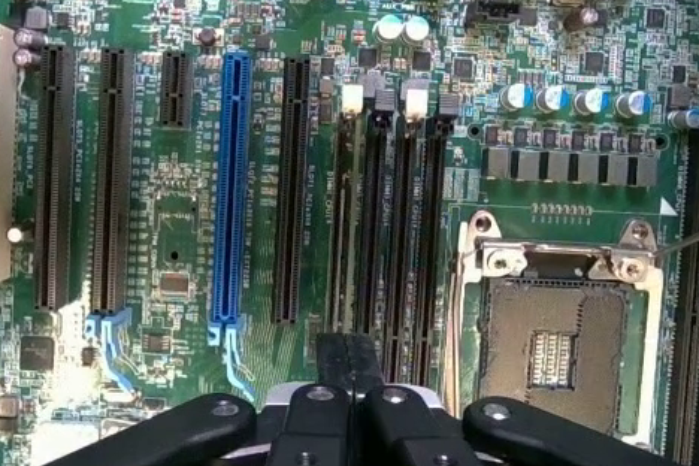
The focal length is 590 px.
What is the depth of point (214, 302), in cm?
19.8
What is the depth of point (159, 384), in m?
0.207
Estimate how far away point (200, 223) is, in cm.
20.5
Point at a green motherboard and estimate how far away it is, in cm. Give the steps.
Location: (169, 6)
Edges: (7, 206), (686, 163)
Size in pixels = √((686 - 7)² + (206 - 163)²) = 680 px
True size ≈ 23.9 cm
Distance = focal length · true size / size in pixels = 590 · 23.9 / 680 = 20.7 cm
